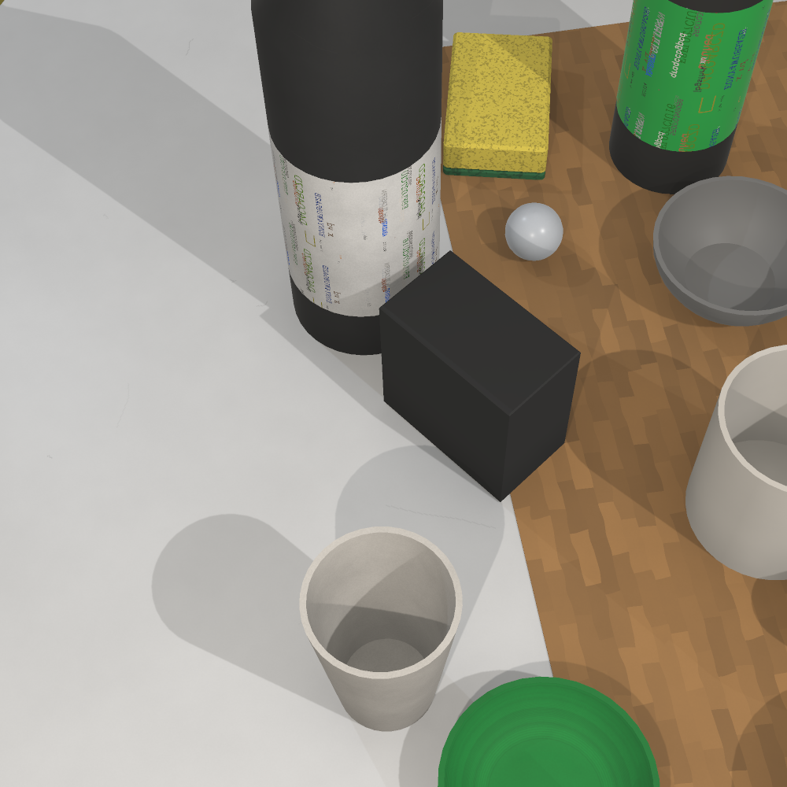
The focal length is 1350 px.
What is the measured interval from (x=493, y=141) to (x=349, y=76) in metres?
0.252

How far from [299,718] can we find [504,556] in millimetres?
139

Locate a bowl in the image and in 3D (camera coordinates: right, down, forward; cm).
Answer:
[726, 249], at (20.2, -8.7, 82.0)

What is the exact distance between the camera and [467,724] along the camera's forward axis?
0.652 metres

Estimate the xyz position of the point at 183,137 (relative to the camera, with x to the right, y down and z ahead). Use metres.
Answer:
(-0.137, -0.168, 0.882)

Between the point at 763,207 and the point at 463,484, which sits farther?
the point at 763,207

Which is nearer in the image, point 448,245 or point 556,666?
point 556,666

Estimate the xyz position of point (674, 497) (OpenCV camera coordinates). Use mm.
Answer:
(154, 57, 737)

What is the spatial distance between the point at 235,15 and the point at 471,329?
1.235 ft

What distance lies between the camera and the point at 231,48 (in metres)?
0.923

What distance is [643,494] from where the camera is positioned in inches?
29.08

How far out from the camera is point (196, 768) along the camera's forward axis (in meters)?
0.666

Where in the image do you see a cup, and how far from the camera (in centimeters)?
(382, 622), 68.0 centimeters

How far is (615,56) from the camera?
2.990 feet

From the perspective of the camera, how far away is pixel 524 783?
0.654 m

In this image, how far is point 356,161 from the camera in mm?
645

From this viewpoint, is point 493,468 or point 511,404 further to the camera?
point 493,468

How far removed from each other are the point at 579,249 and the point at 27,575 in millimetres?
377

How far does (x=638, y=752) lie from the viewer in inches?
25.35
